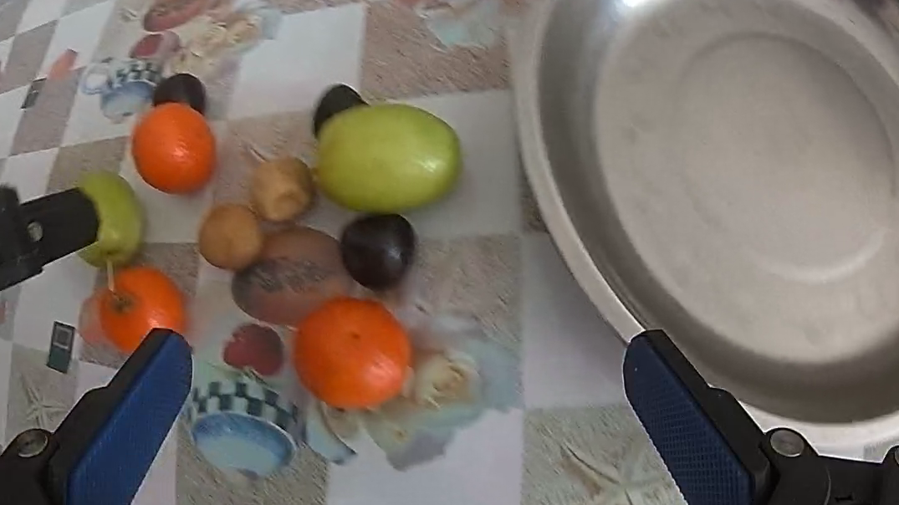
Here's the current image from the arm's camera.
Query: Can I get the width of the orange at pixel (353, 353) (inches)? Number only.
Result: 1.5
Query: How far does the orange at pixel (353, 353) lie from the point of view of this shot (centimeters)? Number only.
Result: 14.9
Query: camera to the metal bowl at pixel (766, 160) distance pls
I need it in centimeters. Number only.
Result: 16.5
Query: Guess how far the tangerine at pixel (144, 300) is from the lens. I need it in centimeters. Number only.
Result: 17.5
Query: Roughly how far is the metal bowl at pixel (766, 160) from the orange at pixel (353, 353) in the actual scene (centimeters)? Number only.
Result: 16.9
